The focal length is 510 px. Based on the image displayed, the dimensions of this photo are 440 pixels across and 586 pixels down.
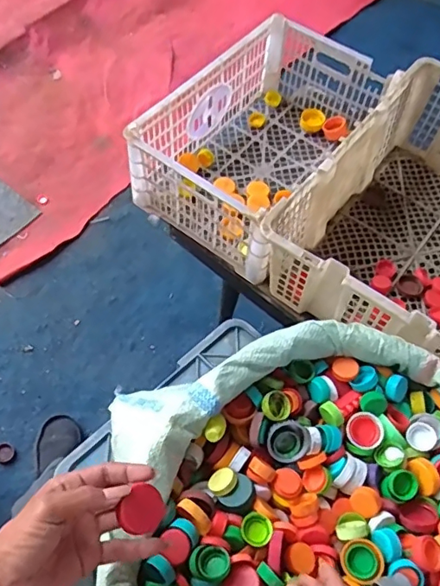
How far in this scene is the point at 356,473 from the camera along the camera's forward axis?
0.55 m

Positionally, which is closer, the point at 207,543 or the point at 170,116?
the point at 207,543

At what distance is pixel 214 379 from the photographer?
54.7 cm

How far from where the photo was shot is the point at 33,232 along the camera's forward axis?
1.44 m

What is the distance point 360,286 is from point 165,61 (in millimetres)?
1430

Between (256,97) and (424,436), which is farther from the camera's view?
(256,97)

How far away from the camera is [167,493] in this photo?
50.7 cm

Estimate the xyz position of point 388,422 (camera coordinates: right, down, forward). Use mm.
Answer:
(193, 149, 590)

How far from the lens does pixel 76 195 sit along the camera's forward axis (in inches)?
59.52

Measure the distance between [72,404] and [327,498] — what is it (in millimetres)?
808

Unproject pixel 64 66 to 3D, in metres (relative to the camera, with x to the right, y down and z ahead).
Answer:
(-0.527, -0.764, 1.754)

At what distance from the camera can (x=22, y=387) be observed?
3.958 feet

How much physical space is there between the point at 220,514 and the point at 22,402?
811 millimetres

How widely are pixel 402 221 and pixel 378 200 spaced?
56 mm

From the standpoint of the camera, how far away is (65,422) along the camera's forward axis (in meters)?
1.15

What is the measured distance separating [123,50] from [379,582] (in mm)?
1776

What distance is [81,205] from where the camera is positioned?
1.49 m

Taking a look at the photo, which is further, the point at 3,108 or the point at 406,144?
the point at 3,108

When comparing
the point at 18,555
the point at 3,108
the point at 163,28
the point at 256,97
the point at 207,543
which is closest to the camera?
the point at 18,555

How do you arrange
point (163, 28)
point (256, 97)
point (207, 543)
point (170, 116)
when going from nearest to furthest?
point (207, 543) → point (170, 116) → point (256, 97) → point (163, 28)

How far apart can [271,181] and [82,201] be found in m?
0.75

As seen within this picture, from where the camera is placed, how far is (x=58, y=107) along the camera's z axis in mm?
1681

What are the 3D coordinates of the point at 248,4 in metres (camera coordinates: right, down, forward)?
(0.101, -1.023, 1.858)
